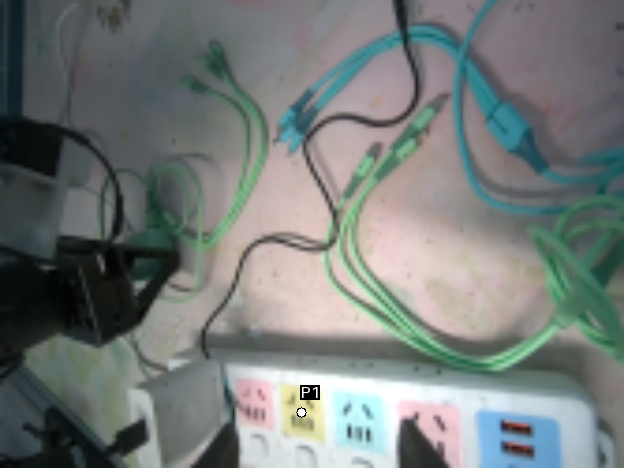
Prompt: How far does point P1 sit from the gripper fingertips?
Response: about 119 millimeters

